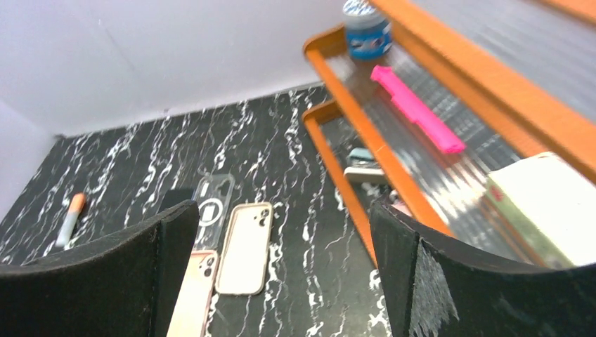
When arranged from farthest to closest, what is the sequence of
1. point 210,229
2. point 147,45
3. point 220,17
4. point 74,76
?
point 74,76 → point 147,45 → point 220,17 → point 210,229

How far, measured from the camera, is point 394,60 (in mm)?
431

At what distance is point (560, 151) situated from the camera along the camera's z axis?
143 millimetres

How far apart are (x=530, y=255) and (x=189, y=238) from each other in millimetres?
259

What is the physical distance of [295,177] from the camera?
55.2 cm

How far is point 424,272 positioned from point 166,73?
2.514ft

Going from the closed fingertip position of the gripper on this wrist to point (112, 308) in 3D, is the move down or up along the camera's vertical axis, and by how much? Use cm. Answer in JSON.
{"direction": "down", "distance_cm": 1.8}

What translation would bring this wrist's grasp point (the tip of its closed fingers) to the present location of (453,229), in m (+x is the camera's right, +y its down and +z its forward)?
(0.146, 0.034, 0.120)

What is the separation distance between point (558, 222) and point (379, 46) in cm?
31.0

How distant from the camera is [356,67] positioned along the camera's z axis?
17.50 inches

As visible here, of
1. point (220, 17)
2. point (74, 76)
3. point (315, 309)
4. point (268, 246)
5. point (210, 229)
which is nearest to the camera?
point (315, 309)

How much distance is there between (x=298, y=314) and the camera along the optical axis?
41.3 cm

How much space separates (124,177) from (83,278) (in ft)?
2.329

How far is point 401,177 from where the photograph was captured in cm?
30.9

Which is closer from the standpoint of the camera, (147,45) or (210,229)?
(210,229)

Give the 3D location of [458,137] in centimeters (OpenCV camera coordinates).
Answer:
(16.9, -3.6, 32.1)

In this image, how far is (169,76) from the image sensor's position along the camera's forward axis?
72.3 cm

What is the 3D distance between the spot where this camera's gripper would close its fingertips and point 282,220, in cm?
36.5

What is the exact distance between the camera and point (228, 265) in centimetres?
48.4

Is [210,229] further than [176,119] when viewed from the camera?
No

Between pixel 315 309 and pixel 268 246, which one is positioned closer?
pixel 315 309

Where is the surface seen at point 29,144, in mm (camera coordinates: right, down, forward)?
(-751, -75, 842)

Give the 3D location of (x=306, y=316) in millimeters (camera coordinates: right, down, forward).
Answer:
(10, 196, 408)

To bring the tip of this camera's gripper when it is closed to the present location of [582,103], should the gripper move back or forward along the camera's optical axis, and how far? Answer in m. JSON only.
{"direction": "forward", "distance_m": 0.019}

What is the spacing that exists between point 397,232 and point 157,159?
0.688 metres

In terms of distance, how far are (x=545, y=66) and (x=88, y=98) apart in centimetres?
92.8

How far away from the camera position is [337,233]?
18.37 inches
